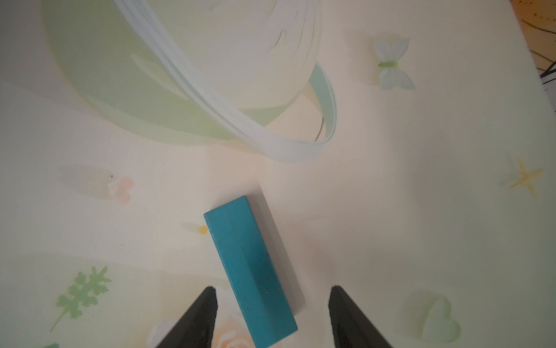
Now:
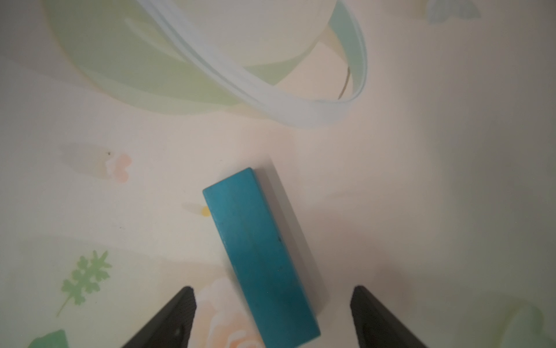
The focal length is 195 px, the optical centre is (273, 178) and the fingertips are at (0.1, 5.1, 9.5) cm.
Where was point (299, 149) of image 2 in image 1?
[283, 179]
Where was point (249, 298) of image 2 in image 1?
[241, 303]
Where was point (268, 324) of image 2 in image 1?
[256, 323]
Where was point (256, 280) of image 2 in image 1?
[247, 288]
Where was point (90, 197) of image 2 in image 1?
[91, 216]
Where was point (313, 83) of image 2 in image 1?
[296, 127]
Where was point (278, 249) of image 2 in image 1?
[266, 262]
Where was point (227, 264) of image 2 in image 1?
[222, 275]
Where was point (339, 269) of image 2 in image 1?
[314, 276]
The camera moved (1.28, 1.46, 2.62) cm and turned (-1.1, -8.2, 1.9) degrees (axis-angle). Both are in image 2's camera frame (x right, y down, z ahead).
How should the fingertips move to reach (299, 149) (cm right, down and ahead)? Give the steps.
Same point in image 1: (283, 179)
Lens distortion: small
Without the rotation = (283, 179) rotated by (1.1, 8.2, -1.9) degrees = (311, 174)
Disparity in y = 174 - 149 = 25 px
Pixels from centre = 174 - 178 = -4 px
Depth = (focal length * move down - pixels from centre * move ahead) / disparity = (195 * 1.46 - (-4) * 2.62) / 25 = (284.7 - (-10.48)) / 25 = 295.18 / 25 = 11.8 cm
Right of the camera ~ 1.6 cm
Down from the camera ~ -1.6 cm
From the fingertips = (right, down, depth) - fingertips = (1.6, -1.6, 11.8) - (0.1, 5.1, 9.5) = (1.5, -6.7, 2.3) cm
Would the fingertips close on that exact spot? no
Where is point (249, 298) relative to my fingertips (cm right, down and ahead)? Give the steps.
Same point in image 1: (241, 303)
Lens distortion: small
Without the rotation = (241, 303) rotated by (1.1, 8.2, -1.9) degrees = (273, 297)
Disparity in x = 273 - 249 = 24 px
Pixels from centre = 273 - 273 = 0 px
Depth = (focal length * move right - pixels from centre * move ahead) / disparity = (195 * 1.28 - 0 * 2.62) / 24 = (249.6 - 0) / 24 = 249.6 / 24 = 10.4 cm
Right of the camera ~ -1.3 cm
Down from the camera ~ 6.0 cm
From the fingertips = (right, down, depth) - fingertips = (-1.3, 6.0, 10.4) - (0.1, 5.1, 9.5) = (-1.4, 0.9, 0.9) cm
Would the fingertips close on that exact spot? maybe
